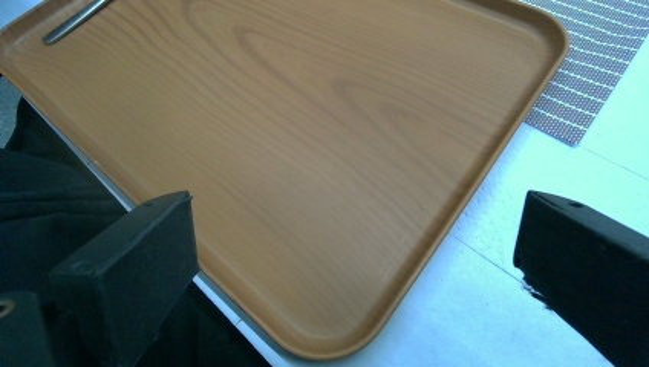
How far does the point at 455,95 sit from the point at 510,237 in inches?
3.72

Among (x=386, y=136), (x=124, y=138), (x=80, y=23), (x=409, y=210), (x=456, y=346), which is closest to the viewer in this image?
(x=456, y=346)

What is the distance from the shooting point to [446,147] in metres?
0.20

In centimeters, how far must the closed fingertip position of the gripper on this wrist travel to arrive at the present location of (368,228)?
7.2

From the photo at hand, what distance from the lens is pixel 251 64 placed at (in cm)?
24.4

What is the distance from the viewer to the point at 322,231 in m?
0.18

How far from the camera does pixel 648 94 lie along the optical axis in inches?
8.01

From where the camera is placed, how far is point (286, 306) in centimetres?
16.6

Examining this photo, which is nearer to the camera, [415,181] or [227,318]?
[227,318]

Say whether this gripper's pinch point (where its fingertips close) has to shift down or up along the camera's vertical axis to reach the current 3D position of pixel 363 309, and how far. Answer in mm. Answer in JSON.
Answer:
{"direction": "down", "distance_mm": 55}

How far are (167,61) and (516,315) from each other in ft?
0.92

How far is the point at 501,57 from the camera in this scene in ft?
0.73

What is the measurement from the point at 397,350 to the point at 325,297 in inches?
1.63

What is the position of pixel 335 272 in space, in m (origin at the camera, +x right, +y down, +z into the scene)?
(0.006, 0.046, 0.171)

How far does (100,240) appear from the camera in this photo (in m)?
0.07

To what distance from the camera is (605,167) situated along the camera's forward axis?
0.611 feet

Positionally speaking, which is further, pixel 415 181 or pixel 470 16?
pixel 470 16

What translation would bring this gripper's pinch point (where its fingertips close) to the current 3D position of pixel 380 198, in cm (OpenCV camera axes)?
(2.3, 0.2, 7.5)

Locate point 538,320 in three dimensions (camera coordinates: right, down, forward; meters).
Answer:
(0.101, 0.065, 0.156)

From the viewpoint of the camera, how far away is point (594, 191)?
0.593 feet

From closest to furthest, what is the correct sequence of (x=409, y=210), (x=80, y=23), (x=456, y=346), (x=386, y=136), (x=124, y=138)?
(x=456, y=346) → (x=409, y=210) → (x=386, y=136) → (x=124, y=138) → (x=80, y=23)

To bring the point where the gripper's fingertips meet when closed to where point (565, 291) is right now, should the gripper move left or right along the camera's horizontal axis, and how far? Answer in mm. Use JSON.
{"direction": "right", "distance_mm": 49}

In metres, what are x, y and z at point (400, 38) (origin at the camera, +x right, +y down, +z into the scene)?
(0.055, -0.104, 0.239)

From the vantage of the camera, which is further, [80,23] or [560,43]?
[80,23]

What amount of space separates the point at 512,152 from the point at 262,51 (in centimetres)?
18.4

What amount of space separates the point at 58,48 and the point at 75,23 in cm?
3.0

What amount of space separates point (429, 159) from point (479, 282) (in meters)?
0.07
